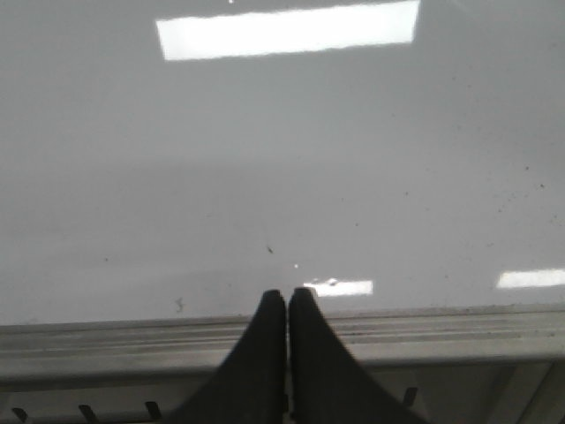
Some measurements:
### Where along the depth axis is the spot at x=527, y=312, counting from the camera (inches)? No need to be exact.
7 in

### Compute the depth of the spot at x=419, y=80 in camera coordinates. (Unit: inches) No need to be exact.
7 in

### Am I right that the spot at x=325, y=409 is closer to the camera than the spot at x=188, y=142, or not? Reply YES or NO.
YES

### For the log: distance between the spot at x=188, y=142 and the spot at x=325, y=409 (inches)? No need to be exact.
5 in

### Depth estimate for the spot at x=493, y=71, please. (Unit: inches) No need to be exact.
7 in

